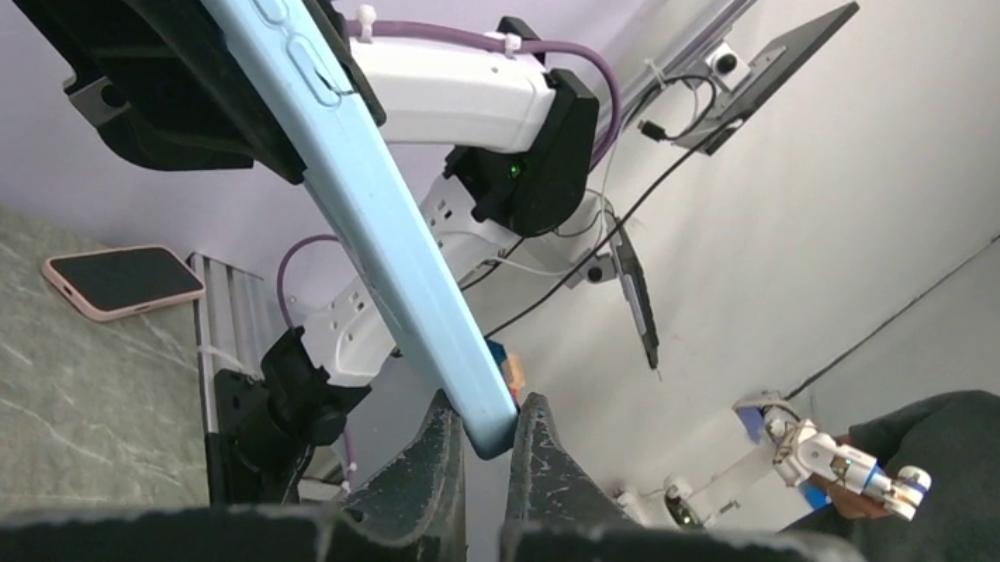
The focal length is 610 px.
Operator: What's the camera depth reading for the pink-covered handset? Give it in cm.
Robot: approx. 60.6 cm
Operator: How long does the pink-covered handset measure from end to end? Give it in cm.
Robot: approx. 14.4 cm
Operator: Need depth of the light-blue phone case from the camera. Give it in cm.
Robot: approx. 11.4 cm
